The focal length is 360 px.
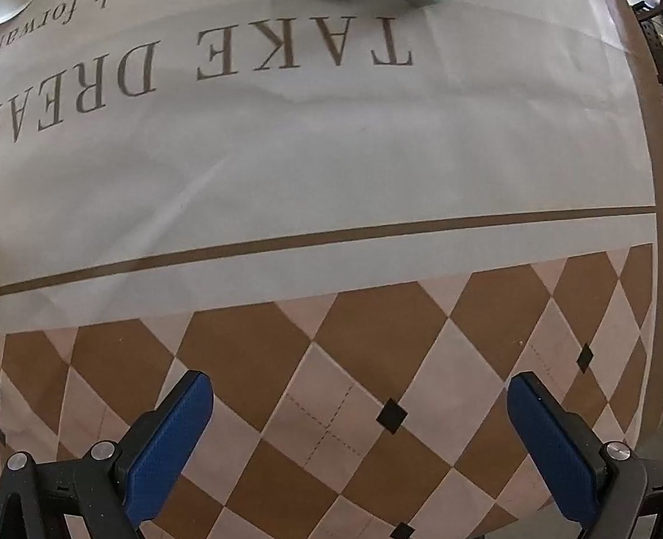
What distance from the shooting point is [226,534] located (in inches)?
5.05

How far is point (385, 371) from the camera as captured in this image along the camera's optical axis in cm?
13.2

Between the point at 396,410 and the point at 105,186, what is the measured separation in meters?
0.144

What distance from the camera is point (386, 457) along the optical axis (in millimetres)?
136

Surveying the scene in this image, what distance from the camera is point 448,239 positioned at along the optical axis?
13.1 centimetres

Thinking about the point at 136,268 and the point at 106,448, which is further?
the point at 136,268

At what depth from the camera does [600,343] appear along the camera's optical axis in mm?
148

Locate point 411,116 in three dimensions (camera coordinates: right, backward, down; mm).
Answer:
(30, -123, -58)

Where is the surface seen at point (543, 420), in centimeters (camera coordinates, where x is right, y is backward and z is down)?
(5.7, -7.7, 4.1)

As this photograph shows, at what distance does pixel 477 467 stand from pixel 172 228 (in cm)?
17.0

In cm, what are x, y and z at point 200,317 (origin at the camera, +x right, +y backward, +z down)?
(-4.8, -12.2, 1.7)

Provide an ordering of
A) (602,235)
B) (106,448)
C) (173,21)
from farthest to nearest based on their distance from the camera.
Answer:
1. (602,235)
2. (173,21)
3. (106,448)

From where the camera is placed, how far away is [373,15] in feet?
0.388

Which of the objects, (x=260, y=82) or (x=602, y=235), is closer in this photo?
(x=260, y=82)

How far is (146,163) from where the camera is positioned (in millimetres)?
114

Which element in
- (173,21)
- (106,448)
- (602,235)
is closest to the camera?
(106,448)

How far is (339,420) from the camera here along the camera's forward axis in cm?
13.0

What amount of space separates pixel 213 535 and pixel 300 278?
0.432 ft

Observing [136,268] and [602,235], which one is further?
[602,235]

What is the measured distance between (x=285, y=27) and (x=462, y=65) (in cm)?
7.4

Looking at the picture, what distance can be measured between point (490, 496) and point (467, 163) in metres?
0.167

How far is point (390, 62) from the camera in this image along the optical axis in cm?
12.0

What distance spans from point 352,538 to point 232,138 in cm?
18.4
